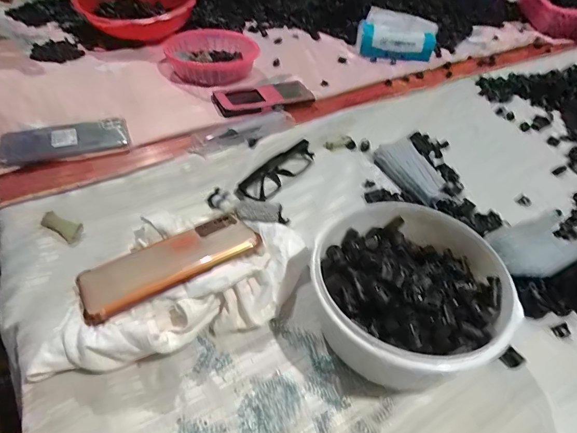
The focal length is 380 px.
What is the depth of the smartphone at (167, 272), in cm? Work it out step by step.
Edge pixels: (83, 315), (256, 232)
True span parallel to the image plane ≈ 18.3 cm
Span in the image = √((256 − 83)² + (315 − 232)²) = 192 px
Depth = focal length × true span ÷ span in the image = 380 × 18.3 ÷ 192 = 36.2 cm
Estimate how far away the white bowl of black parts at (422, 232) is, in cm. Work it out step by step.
Edge pixels: (315, 292), (517, 292)
True span parallel to the image plane ≈ 17.7 cm
Span in the image = 517 − 315 = 202 px
Depth = focal length × true span ÷ span in the image = 380 × 17.7 ÷ 202 = 33.3 cm
